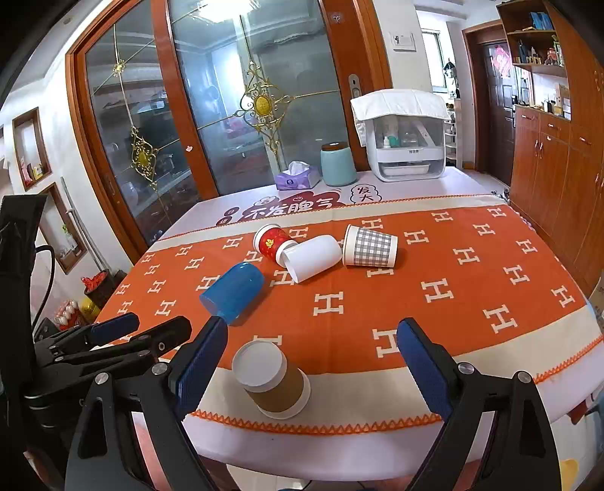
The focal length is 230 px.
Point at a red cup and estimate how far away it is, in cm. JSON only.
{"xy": [271, 239], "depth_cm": 43.6}
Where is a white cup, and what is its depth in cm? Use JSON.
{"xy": [313, 256], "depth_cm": 38.9}
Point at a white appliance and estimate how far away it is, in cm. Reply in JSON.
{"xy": [403, 120], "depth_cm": 58.8}
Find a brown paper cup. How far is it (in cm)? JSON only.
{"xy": [278, 386], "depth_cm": 19.6}
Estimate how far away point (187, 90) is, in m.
0.67
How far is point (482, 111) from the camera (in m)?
2.06
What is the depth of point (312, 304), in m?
0.36
